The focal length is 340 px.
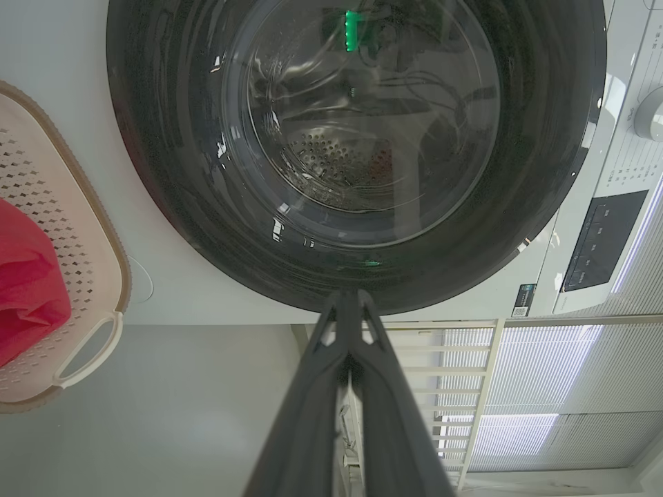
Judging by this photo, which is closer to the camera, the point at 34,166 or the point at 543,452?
the point at 34,166

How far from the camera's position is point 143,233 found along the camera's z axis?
0.473 meters

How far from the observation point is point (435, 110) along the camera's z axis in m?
0.388

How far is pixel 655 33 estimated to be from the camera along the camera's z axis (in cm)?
30.3

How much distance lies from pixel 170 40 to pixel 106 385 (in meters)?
0.595

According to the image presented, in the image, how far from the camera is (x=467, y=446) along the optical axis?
2247mm

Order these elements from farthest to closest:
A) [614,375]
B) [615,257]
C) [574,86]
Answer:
[614,375] > [615,257] > [574,86]

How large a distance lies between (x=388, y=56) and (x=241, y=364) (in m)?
1.163

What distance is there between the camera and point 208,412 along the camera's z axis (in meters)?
1.007

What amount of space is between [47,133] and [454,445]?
2751 millimetres

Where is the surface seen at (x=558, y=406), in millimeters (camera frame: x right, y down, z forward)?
(1591, 1115, 2146)

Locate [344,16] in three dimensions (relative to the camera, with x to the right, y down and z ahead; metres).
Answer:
(0.014, -0.237, 0.348)

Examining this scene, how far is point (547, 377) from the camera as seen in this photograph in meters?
2.027

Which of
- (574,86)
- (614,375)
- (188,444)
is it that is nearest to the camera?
(574,86)

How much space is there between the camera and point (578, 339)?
6.068 ft

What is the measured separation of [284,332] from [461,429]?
5.089ft

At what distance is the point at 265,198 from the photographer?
0.464 meters

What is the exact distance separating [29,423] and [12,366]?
5.23 inches

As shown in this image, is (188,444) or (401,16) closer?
(401,16)

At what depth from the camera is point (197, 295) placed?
0.506m

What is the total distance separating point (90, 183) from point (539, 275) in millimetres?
631

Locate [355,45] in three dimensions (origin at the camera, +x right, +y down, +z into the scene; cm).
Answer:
(2.6, -21.5, 36.1)
